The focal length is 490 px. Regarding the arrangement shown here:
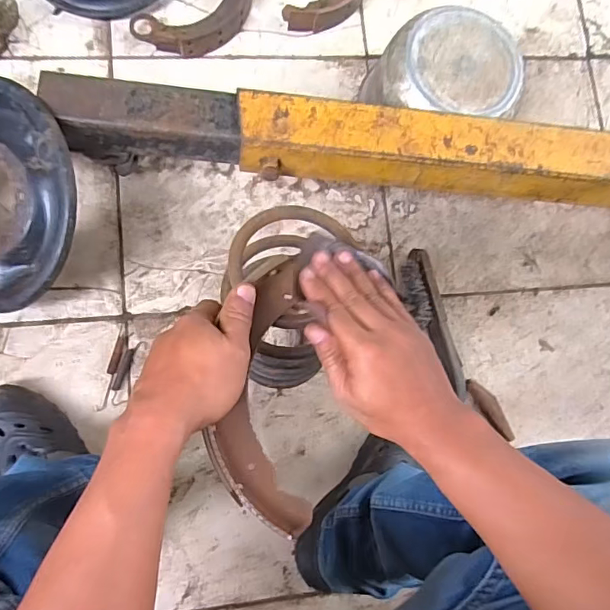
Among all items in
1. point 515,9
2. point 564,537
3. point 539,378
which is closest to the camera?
point 564,537

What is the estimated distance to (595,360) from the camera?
0.795 metres

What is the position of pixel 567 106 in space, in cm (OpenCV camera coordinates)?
(44.0, -32.9, 88.5)

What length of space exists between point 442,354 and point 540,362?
0.555 ft

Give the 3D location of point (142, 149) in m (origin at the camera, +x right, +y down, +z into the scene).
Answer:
(-0.201, -0.188, 0.612)

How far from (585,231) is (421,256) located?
1.029 feet

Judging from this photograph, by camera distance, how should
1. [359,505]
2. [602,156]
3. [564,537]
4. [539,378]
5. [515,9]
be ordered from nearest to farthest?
[564,537] < [359,505] < [602,156] < [539,378] < [515,9]

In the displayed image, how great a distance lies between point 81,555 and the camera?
0.240 metres

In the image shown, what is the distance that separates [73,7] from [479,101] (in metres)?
0.611

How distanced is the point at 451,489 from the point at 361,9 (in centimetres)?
79.7

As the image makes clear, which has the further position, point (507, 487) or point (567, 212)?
point (567, 212)

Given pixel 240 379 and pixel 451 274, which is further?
pixel 451 274

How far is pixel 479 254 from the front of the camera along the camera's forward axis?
801 millimetres

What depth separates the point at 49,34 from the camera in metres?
0.760

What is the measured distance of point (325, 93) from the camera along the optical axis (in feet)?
2.664

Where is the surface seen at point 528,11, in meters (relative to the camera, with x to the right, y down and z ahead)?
(0.377, -0.492, 0.904)

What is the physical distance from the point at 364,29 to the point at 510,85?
267 mm

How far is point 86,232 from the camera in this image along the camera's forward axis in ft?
2.300

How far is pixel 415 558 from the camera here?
48.1 centimetres

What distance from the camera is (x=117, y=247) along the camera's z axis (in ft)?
2.354

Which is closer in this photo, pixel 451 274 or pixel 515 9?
pixel 451 274

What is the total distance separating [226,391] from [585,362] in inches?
26.75

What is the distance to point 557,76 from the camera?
35.24 inches
